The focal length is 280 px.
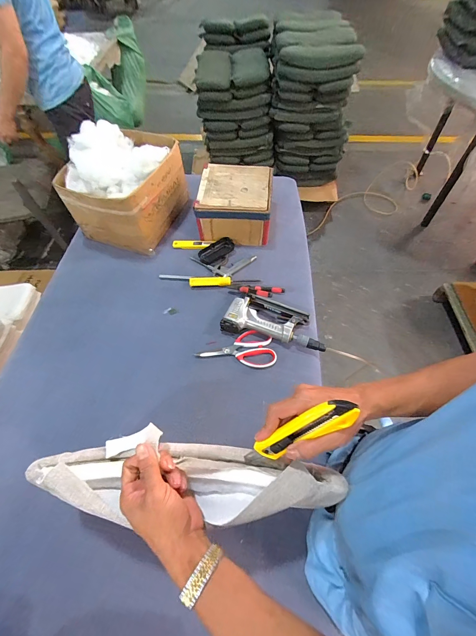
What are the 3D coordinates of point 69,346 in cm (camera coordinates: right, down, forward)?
(-48.6, 8.2, 81.3)

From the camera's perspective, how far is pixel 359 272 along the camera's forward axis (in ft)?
5.852

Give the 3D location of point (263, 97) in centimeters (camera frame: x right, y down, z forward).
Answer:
(15.5, -131.7, 168.3)

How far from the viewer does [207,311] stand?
0.771 metres

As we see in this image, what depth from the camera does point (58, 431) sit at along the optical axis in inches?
24.62

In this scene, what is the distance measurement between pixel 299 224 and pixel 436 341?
110.2 centimetres

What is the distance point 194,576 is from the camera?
11.24 inches

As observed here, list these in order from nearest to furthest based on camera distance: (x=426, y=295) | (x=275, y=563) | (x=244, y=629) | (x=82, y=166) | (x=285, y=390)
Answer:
(x=244, y=629)
(x=275, y=563)
(x=285, y=390)
(x=82, y=166)
(x=426, y=295)

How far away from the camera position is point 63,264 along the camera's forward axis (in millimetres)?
896

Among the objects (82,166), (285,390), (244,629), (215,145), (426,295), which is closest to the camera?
(244,629)

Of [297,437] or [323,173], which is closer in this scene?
[297,437]

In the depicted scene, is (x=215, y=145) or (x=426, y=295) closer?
(x=426, y=295)

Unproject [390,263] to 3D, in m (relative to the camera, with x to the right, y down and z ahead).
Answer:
(0.966, -0.346, 1.777)

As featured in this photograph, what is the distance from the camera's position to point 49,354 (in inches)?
31.89

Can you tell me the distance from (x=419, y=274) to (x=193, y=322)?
161.1 cm

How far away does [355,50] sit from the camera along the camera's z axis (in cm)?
142.9

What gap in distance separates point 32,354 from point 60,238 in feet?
4.204

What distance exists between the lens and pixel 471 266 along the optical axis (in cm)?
176.0

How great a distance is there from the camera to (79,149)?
0.753m

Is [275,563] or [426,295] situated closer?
[275,563]

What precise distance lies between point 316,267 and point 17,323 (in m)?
1.630

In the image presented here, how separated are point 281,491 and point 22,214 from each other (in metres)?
1.980

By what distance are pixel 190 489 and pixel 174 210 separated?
81.0 cm
